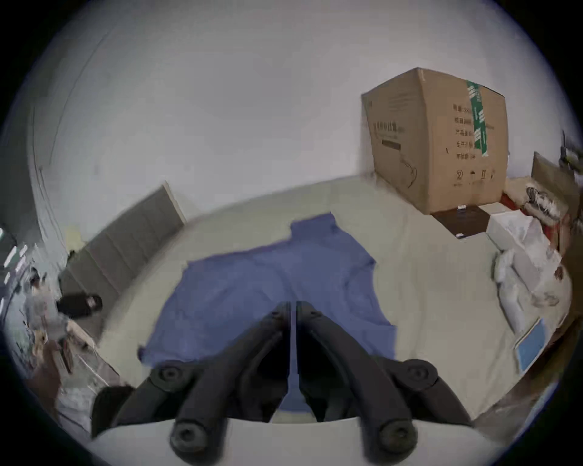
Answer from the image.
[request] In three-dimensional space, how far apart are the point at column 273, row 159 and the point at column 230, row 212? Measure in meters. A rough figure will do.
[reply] 0.43
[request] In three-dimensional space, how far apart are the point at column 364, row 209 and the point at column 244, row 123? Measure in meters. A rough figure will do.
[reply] 0.86
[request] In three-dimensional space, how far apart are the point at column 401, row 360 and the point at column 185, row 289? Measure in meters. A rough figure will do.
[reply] 0.65
